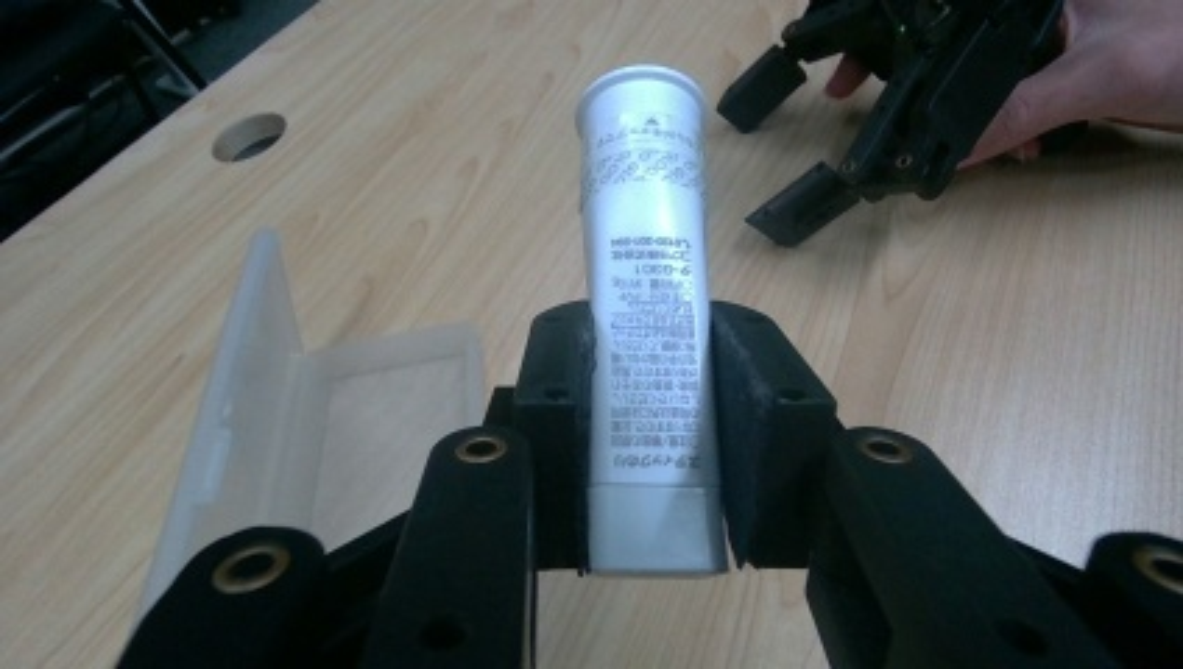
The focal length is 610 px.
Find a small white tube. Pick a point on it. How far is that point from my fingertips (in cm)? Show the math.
Where the fingertips would meet: pixel (646, 369), depth ≈ 11.2 cm
Small white tube: pixel (654, 519), depth ≈ 8.3 cm
Ahead = object depth - fingertip depth = 8.3 - 11.2 = -2.9 cm
Right of the fingertips ≈ -0.2 cm
Down from the fingertips ≈ 1.9 cm
Distance = √(ahead² + right² + down²) = √((-2.9)² + (-0.2)² + 1.9²) = 3.5 cm
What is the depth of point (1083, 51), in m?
0.21
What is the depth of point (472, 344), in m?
0.26
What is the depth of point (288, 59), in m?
0.43
